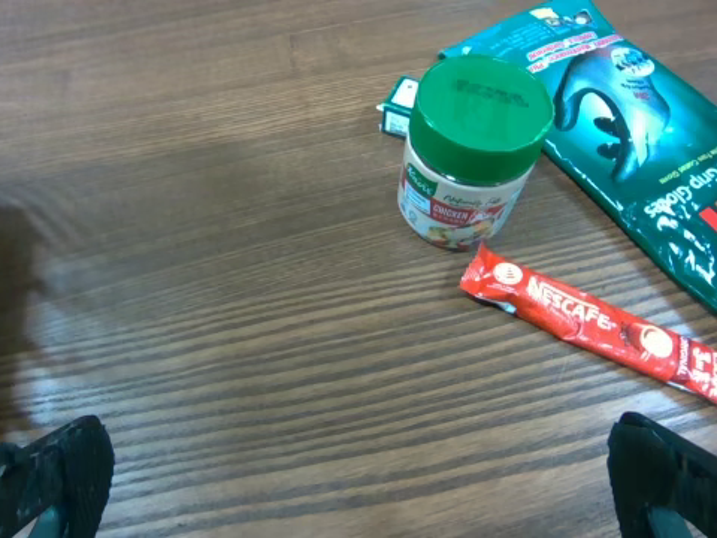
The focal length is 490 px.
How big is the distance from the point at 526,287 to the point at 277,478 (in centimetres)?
15.6

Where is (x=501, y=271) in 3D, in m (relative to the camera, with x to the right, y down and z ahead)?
(0.077, 0.001, 0.260)

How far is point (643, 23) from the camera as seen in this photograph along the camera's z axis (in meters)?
0.393

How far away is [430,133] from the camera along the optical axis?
0.730 feet

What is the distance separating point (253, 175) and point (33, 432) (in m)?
0.180

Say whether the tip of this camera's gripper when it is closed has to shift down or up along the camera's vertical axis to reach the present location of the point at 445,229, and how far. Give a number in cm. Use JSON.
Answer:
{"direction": "up", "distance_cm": 5.6}

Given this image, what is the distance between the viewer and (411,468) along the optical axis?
22.4 cm

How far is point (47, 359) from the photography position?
24.7cm

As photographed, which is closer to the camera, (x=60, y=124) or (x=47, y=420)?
(x=47, y=420)

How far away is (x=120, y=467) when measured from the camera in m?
0.222

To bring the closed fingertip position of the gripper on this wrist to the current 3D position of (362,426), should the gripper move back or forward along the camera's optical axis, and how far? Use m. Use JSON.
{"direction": "forward", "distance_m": 0.138}

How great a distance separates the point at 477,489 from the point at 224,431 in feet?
0.396

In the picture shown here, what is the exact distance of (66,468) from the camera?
81 mm

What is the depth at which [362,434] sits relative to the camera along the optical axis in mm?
231

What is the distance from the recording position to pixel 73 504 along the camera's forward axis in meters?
0.084

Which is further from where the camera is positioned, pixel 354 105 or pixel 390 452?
pixel 354 105

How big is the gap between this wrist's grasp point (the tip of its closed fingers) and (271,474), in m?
0.146

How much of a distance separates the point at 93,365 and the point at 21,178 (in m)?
0.142

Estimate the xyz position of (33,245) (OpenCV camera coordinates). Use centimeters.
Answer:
(-18.7, -1.3, 27.9)

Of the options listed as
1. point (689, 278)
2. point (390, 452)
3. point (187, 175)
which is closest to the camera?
point (390, 452)

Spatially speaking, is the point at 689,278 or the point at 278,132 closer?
the point at 689,278

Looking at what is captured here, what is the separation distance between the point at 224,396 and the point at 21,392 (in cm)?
10.0

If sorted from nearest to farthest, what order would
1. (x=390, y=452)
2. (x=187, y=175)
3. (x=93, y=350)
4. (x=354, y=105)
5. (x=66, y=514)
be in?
(x=66, y=514), (x=390, y=452), (x=93, y=350), (x=187, y=175), (x=354, y=105)

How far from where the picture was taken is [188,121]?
12.98 inches

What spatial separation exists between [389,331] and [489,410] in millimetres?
64

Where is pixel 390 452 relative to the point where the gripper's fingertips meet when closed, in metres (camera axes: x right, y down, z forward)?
(0.015, 0.052, 0.132)

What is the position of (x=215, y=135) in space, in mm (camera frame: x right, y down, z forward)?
(-95, -89, 324)
